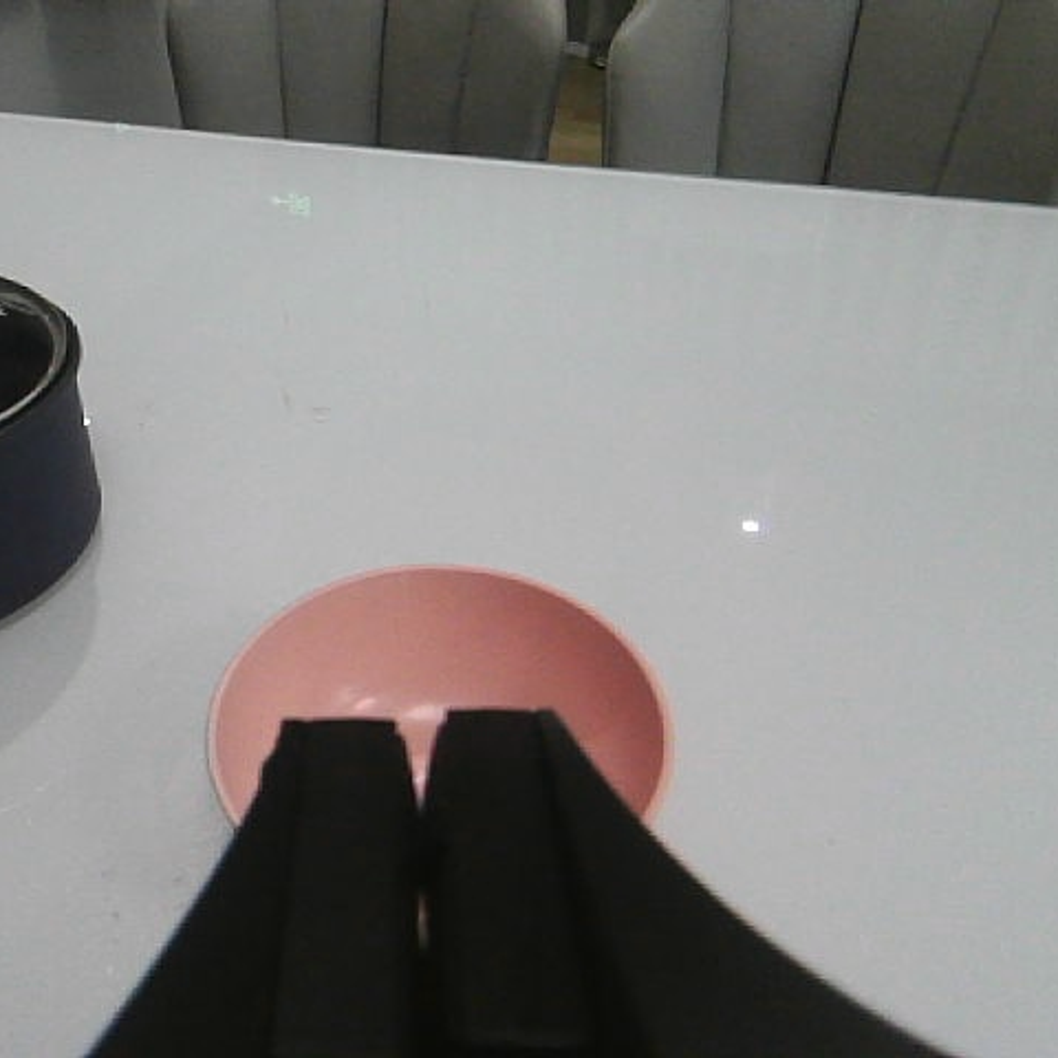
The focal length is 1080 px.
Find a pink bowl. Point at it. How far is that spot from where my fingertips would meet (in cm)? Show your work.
Where the fingertips would meet: at (423, 801), depth ~ 11.7 cm
Pink bowl: at (408, 644), depth ~ 37.6 cm
Forward = object depth - fingertip depth = 37.6 - 11.7 = 25.9 cm
Right of the fingertips ~ 0.2 cm
Down from the fingertips ~ 1.7 cm
Total distance = sqrt(forward**2 + right**2 + down**2) = sqrt(25.9**2 + 0.2**2 + 1.7**2) = 26.0 cm
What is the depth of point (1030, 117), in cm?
102.9
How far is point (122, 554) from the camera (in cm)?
46.7
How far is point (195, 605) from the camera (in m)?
0.44
